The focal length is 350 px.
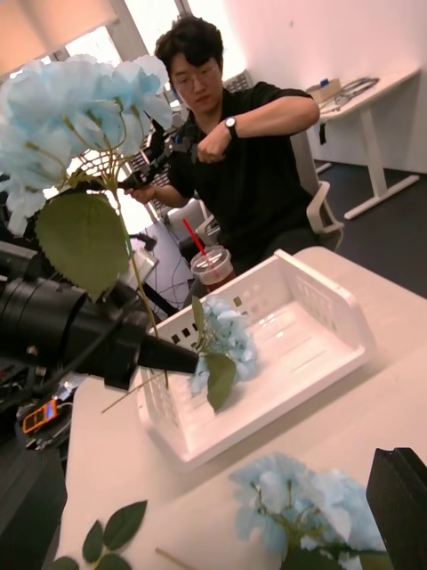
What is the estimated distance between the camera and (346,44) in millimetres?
2448

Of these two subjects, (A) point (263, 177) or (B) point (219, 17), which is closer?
(A) point (263, 177)

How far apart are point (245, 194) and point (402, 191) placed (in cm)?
181.4

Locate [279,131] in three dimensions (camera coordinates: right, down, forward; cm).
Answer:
(20.5, -44.9, 100.9)

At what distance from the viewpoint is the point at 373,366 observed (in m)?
0.55

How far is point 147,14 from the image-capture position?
11.741 feet

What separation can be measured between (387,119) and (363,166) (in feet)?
1.96

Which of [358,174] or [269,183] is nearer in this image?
[269,183]

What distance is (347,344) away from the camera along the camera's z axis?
0.59 metres

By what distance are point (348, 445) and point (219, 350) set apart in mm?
253

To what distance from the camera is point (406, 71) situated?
2135mm

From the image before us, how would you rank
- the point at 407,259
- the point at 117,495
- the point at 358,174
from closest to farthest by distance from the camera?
the point at 117,495, the point at 407,259, the point at 358,174

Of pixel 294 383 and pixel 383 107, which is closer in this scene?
pixel 294 383

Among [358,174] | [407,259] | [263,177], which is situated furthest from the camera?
[358,174]

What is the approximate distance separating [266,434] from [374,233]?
6.574ft

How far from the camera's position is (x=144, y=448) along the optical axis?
626mm

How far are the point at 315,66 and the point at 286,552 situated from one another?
10.962 feet

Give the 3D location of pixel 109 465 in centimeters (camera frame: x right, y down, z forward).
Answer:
(-18.0, 32.5, 63.0)

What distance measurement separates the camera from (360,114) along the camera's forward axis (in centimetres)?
222.8

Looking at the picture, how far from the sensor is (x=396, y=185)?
249.2 centimetres

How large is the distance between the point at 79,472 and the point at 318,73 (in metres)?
3.28

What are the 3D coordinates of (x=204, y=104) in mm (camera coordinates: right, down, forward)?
(-15, -559, 1070)

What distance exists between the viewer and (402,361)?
536 millimetres
